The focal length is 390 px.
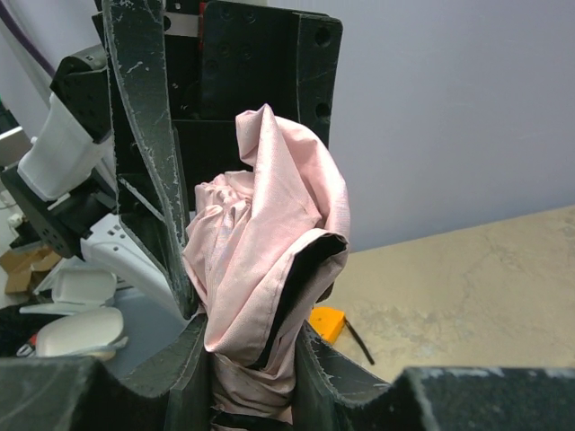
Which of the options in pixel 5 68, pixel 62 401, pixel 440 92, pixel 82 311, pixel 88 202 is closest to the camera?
pixel 62 401

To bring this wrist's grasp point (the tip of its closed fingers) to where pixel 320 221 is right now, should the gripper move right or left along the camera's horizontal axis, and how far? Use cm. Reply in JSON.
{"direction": "right", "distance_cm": 2.2}

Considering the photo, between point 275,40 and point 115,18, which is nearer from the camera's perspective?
point 115,18

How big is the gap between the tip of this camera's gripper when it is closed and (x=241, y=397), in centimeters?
4.5

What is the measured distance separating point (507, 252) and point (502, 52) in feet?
0.926

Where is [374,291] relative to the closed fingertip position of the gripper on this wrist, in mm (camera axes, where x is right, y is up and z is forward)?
(148, -81, 474)

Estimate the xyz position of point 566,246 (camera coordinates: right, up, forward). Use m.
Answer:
(0.391, -0.044, 0.572)

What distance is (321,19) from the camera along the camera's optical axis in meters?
0.172

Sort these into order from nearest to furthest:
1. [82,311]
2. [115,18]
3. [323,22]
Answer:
[115,18]
[323,22]
[82,311]

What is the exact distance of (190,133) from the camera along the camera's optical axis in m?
0.178

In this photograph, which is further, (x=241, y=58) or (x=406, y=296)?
(x=406, y=296)

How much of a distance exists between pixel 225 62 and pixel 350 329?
469mm

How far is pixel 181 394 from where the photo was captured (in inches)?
2.58

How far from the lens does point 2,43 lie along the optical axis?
612 mm

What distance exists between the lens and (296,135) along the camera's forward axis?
0.124m

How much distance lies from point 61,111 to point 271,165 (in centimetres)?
28.8

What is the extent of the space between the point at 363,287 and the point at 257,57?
51.1 cm

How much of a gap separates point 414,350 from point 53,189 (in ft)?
1.560

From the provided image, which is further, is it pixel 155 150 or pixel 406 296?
pixel 406 296

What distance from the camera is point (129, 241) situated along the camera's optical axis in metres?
0.458

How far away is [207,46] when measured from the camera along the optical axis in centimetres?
16.6

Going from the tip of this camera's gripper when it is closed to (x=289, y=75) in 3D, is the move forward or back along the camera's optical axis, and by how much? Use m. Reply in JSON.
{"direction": "forward", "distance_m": 0.031}

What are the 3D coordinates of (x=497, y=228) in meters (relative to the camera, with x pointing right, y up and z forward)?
(0.336, -0.021, 0.648)

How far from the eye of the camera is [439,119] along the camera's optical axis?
0.601 m

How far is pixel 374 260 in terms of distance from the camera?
0.681 metres

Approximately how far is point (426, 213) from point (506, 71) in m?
0.242

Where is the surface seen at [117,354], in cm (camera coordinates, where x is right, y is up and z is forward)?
(-30.4, -24.8, 66.8)
